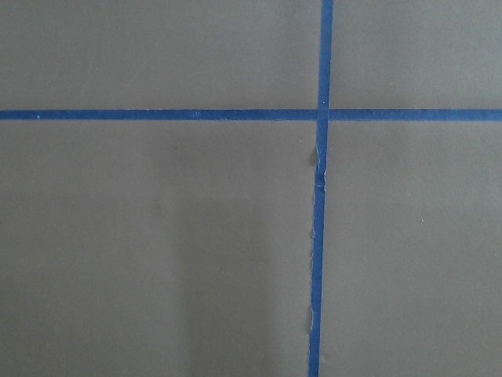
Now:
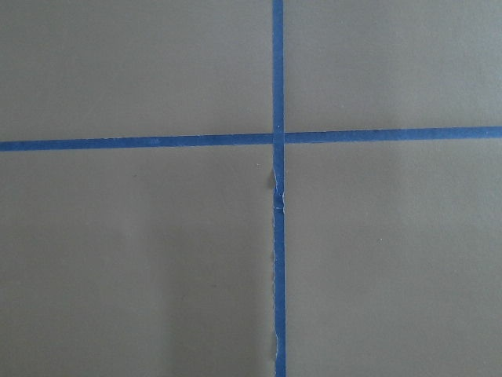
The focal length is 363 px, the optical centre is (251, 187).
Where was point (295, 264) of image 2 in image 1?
[334, 241]
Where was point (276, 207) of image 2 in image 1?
[317, 185]
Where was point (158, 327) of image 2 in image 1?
[196, 297]
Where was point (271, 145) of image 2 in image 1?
[315, 122]
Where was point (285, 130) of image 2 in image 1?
[330, 107]
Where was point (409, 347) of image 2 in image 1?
[443, 327]
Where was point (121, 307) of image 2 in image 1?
[160, 276]
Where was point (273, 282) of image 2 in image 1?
[311, 258]
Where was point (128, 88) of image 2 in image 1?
[170, 58]
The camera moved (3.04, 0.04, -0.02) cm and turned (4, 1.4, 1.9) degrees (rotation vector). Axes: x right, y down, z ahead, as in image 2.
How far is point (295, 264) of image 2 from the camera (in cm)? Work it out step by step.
Same point in image 1: (334, 241)
Lens distortion: small
Corrected for the turn = (334, 241) rotated by (-4, -1.4, -1.9) degrees = (328, 264)
Parallax in x = 328 − 295 = 33 px
Pixels from centre = 328 − 251 = 77 px
Depth = (focal length × move right − pixels from centre × move ahead) / parallax = (363 × 3.04 − 77 × (-0.02)) / 33 = (1103.52 − (-1.54)) / 33 = 1105.06 / 33 = 33.5 cm
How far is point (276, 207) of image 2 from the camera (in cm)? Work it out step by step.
Same point in image 1: (317, 185)
Lens distortion: small
Corrected for the turn = (317, 185) rotated by (-4, -1.4, -1.9) degrees = (308, 208)
Parallax in x = 308 − 276 = 32 px
Pixels from centre = 308 − 251 = 57 px
Depth = (focal length × move right − pixels from centre × move ahead) / parallax = (363 × 3.04 − 57 × (-0.02)) / 32 = (1103.52 − (-1.14)) / 32 = 1104.66 / 32 = 34.5 cm
